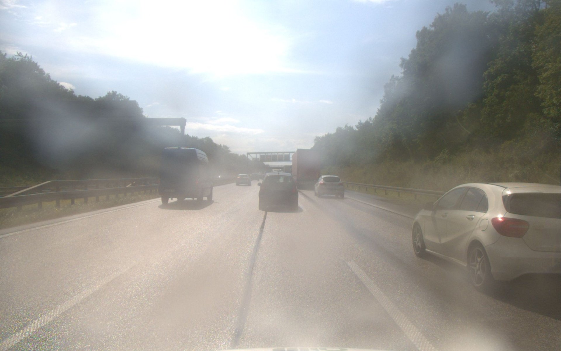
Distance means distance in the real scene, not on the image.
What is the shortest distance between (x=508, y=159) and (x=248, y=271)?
2487 centimetres

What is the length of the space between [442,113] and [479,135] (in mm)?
8397

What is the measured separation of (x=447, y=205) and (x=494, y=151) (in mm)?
27770

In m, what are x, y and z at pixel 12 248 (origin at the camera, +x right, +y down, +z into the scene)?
(-5.45, 1.44, 9.44)

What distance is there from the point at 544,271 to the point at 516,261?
1.05 feet

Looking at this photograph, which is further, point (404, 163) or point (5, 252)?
point (404, 163)

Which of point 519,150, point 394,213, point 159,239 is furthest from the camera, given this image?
point 519,150

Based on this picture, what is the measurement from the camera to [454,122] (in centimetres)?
4000

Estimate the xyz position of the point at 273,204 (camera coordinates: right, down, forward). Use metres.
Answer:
(-0.52, 1.31, 20.58)

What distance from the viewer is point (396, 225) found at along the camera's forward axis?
14.4 metres

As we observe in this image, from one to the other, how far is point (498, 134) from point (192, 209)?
878 inches

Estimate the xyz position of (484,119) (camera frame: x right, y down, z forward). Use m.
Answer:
(13.42, -3.40, 31.71)

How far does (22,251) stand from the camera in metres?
9.10

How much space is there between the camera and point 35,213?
14913 mm

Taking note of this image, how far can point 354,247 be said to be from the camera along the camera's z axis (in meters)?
10.1

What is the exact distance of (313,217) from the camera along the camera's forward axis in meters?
17.4

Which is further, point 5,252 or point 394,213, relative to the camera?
point 394,213

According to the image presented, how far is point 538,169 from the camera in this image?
77.3ft

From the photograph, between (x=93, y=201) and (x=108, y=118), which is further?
(x=108, y=118)

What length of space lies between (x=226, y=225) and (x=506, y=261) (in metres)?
9.58

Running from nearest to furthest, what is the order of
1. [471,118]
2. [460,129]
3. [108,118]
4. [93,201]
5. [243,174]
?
[93,201] < [471,118] < [460,129] < [108,118] < [243,174]

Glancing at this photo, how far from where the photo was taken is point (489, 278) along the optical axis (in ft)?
20.4

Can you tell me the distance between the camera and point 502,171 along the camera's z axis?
26810 millimetres
